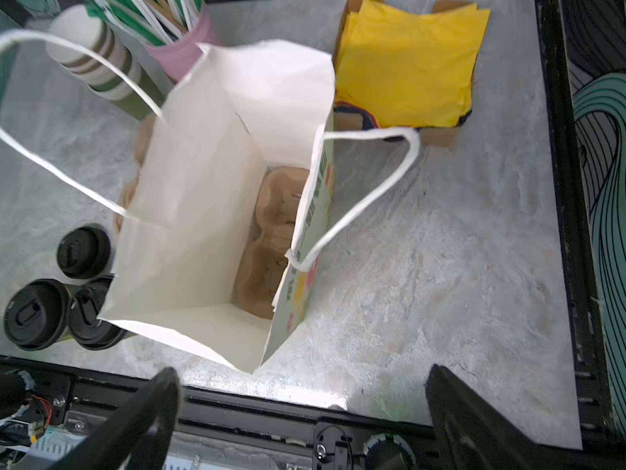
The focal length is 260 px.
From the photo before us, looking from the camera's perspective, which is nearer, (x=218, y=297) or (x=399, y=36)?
(x=218, y=297)

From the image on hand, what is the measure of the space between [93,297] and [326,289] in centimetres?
31.7

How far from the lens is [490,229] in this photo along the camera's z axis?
0.41 m

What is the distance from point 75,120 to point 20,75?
217 millimetres

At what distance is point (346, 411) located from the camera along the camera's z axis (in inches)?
15.06

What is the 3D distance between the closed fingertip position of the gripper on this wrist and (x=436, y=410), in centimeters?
4.6

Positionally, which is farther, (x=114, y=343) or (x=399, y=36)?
(x=399, y=36)

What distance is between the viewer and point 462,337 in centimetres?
38.4

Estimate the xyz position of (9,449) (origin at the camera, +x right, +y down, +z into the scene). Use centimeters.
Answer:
(-50.2, 33.0, 41.9)

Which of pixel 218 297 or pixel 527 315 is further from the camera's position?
pixel 527 315

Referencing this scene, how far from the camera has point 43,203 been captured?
50.9cm

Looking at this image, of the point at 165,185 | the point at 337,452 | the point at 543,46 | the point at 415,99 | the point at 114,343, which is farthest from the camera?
the point at 543,46

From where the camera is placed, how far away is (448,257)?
407 millimetres

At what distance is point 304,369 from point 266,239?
0.19 m

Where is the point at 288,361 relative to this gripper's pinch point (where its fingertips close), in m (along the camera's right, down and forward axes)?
(-0.033, 0.131, 0.309)

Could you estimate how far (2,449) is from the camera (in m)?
0.42

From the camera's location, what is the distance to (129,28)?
1.069ft

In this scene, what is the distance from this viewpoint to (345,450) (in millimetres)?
357

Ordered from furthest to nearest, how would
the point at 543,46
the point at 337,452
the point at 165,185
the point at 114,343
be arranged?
the point at 543,46, the point at 337,452, the point at 114,343, the point at 165,185

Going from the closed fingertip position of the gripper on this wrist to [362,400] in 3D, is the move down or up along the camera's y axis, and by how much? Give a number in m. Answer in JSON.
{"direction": "down", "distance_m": 0.171}

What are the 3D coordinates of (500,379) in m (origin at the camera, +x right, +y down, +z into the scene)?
(0.251, 0.183, 0.369)

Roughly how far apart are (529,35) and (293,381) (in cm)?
66.0

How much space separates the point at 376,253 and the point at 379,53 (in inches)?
12.12

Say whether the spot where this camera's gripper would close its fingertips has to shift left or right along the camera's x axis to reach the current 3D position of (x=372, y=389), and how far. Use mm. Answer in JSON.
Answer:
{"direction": "right", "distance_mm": 89}

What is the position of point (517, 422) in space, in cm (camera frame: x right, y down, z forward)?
(26.5, 22.8, 35.8)

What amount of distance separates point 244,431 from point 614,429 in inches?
19.35

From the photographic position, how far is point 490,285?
0.39 metres
